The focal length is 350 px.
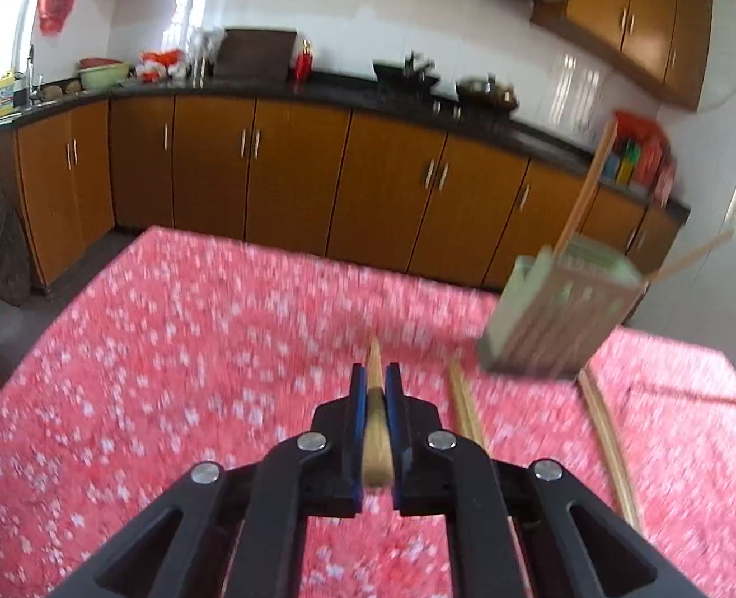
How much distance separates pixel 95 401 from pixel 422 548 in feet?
0.883

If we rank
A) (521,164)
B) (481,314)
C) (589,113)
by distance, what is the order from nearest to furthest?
(481,314) → (521,164) → (589,113)

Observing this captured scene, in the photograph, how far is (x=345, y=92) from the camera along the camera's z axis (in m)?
1.360

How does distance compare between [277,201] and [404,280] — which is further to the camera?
[277,201]

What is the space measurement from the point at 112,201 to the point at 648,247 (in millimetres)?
2927

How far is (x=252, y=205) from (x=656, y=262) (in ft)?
7.389

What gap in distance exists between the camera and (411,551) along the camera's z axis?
7.17 inches

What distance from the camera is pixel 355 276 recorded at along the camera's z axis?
16.81 inches

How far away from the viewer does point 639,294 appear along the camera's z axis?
0.265 metres

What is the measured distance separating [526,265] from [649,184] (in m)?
1.972

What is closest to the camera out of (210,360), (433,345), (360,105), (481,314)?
(210,360)

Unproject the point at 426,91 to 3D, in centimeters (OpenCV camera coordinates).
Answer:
(26.0, -92.8, 132.5)

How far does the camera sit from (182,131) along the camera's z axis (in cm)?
118.6

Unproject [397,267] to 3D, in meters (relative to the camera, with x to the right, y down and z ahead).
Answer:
(0.138, -0.147, 1.597)

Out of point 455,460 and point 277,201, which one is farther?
point 277,201

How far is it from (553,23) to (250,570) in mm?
2081

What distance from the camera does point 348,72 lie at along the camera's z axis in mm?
1538

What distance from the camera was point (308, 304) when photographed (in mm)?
365

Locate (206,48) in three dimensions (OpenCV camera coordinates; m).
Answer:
(-0.875, -1.323, 1.323)

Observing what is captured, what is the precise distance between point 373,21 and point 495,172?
1.048 metres

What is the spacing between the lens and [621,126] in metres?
1.480

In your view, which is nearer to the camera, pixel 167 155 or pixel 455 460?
pixel 455 460

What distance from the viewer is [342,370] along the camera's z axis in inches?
11.93
